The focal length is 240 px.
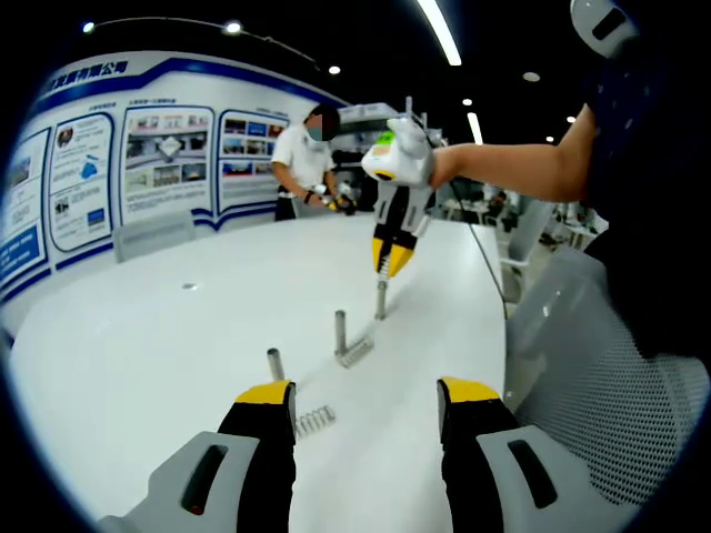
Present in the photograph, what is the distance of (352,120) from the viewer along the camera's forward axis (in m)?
2.343

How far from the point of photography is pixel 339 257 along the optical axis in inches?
25.97

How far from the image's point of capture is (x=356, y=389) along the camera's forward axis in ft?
0.729

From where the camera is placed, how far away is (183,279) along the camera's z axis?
0.464m

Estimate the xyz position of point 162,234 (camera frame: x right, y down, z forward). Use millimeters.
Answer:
(-878, -166, 757)

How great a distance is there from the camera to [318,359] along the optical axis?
26.5cm

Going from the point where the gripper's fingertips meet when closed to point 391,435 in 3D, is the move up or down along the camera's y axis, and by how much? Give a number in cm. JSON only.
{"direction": "down", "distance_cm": 8.3}

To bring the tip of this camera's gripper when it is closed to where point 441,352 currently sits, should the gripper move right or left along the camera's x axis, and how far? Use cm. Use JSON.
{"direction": "right", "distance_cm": 9.9}

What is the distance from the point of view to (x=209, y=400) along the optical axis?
7.05 inches

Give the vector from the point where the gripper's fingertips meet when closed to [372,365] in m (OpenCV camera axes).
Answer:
(0.009, 0.049, 0.142)

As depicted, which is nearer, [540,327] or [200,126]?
[540,327]

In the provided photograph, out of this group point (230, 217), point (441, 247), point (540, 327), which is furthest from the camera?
point (230, 217)

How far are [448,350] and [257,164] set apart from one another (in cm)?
266.2

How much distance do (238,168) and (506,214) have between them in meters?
4.304

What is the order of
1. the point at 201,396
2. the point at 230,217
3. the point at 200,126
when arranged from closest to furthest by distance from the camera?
the point at 201,396, the point at 200,126, the point at 230,217

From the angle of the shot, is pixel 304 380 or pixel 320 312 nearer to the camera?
pixel 304 380

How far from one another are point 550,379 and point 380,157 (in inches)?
12.24

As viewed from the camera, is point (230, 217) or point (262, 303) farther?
point (230, 217)

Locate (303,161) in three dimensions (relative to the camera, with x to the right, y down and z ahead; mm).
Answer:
(-374, -717, 1375)

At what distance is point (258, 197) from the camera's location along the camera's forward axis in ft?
7.810

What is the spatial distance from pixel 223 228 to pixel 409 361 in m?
2.433

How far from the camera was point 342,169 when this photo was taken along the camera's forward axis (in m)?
2.409

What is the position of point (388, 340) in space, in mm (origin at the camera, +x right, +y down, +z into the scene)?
(36, 91, 306)

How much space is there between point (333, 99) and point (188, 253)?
3414 millimetres

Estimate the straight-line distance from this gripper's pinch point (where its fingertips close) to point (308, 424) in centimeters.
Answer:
10.9

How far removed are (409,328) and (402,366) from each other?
0.085m

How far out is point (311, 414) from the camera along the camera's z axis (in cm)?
18.4
